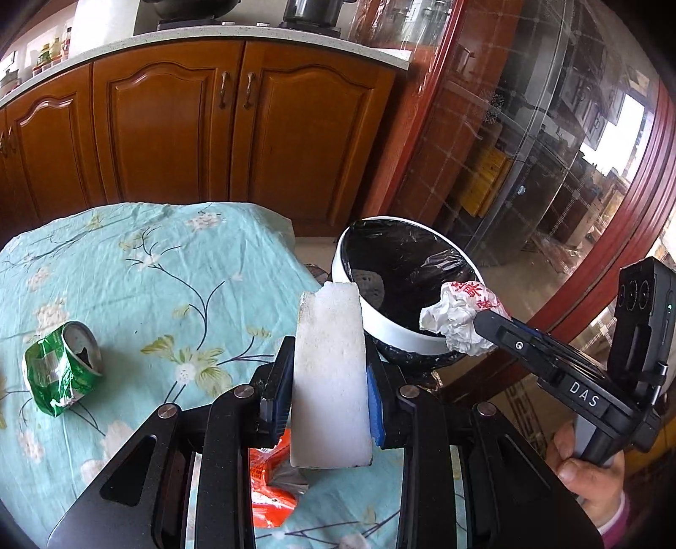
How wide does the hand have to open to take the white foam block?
About 0.026 meters.

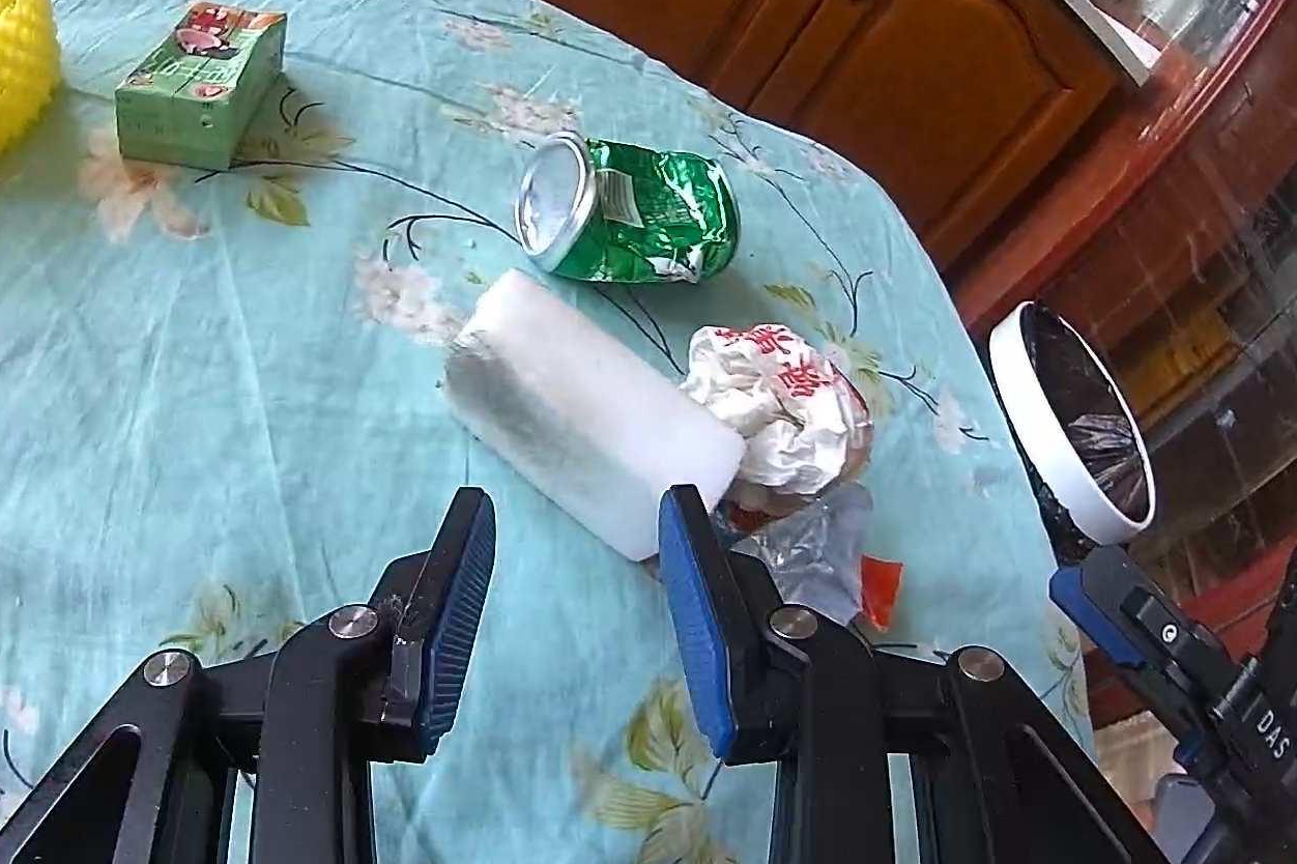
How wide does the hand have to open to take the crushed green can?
About 0.090 meters.

